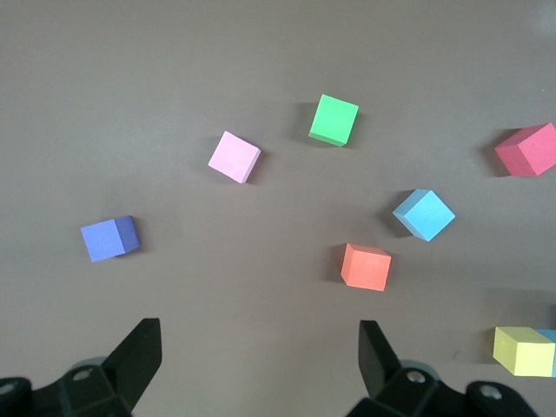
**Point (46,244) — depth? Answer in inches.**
24.3 in

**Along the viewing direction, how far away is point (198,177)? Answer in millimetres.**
600 mm

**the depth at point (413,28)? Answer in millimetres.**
566 mm

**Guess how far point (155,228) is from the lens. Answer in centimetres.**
61.2 cm

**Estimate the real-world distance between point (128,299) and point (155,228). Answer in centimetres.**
14.5 cm

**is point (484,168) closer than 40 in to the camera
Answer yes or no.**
yes

